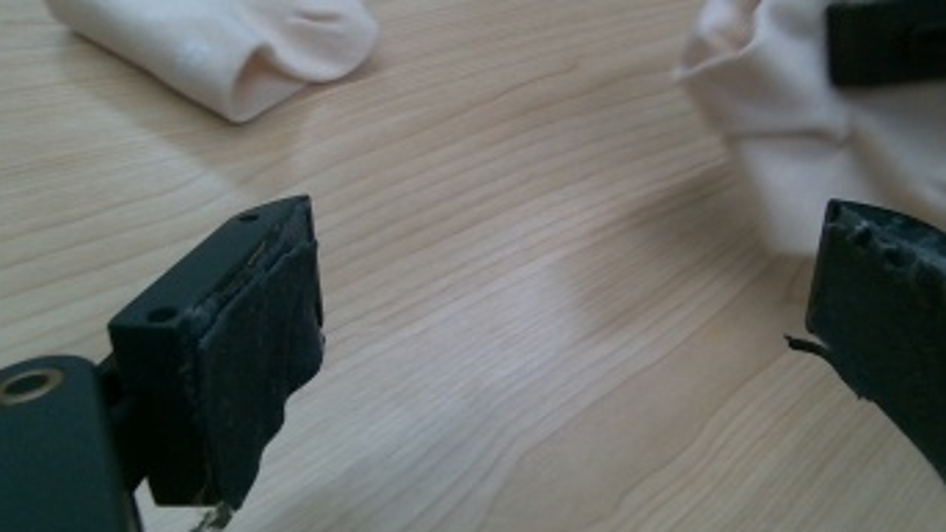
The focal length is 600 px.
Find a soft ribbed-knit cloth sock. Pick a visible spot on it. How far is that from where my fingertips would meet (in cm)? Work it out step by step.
Where the fingertips would meet: pixel (556, 260), depth ≈ 11.4 cm
Soft ribbed-knit cloth sock: pixel (238, 20), depth ≈ 19.4 cm
Ahead = object depth − fingertip depth = 19.4 − 11.4 = 8.0 cm
Right of the fingertips ≈ -9.6 cm
Down from the fingertips ≈ -7.3 cm
Straight-line distance = √(ahead² + right² + down²) = √(8.0² + (-9.6)² + (-7.3)²) = 14.5 cm
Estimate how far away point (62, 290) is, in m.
0.147
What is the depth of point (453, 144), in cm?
21.2
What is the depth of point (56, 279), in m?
0.148
